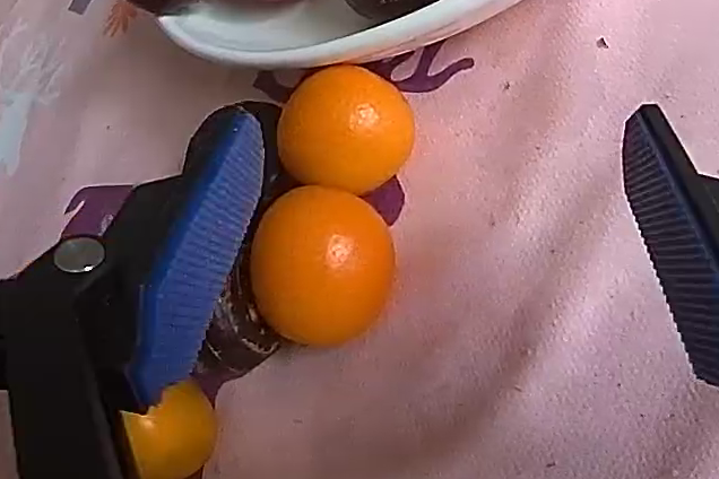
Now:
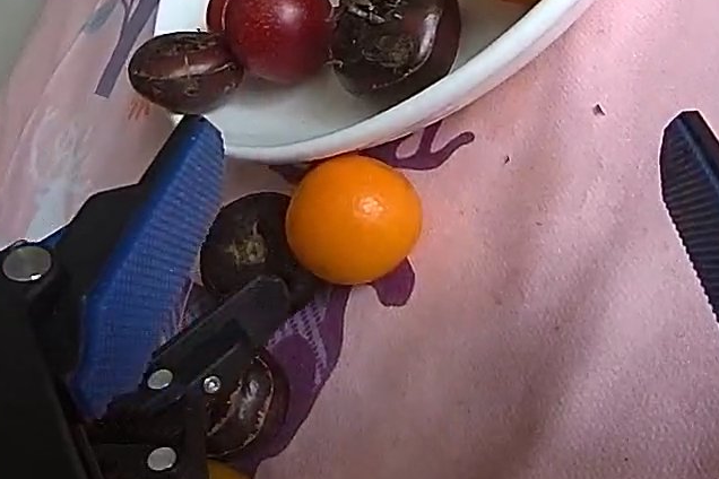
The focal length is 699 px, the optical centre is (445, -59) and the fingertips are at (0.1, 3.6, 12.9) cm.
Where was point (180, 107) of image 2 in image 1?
[167, 8]
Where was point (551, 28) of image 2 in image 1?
out of view
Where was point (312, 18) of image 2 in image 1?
out of view
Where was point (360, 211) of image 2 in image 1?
[352, 119]
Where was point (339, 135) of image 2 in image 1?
[336, 43]
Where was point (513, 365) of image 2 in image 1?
[507, 286]
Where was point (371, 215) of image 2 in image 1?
[364, 123]
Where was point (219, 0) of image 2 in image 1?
out of view
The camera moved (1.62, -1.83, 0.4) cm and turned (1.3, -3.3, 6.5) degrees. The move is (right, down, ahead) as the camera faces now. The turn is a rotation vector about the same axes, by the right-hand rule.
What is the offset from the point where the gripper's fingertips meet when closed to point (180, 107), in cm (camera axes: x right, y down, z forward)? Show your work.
In image 1: (167, 8)
Lens distortion: too large to triangulate
Estimated depth ≈ 22.7 cm
Right of the camera ≈ -9.3 cm
Down from the camera ≈ 5.8 cm
Offset = (right, down, depth) - fingertips = (-9.3, 5.8, 22.7) - (0.1, 3.6, 12.9) = (-9.4, 2.2, 9.8) cm
If I closed now, would that point be between the fingertips? no
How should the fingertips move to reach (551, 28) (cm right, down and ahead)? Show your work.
In image 1: out of view, so can't triangulate
Estimated depth ≈ 16.1 cm
Right of the camera = (x - centre x) * depth / focal length = (551 - 445) * 16.1 / 699 = 2.4 cm
Down from the camera = (y - centre y) * depth / focal length = (28 - (-59)) * 16.1 / 699 = 2.0 cm
Offset = (right, down, depth) - fingertips = (2.4, 2.0, 16.1) - (0.1, 3.6, 12.9) = (2.3, -1.6, 3.2) cm
If I closed now, would that point be between the fingertips? no
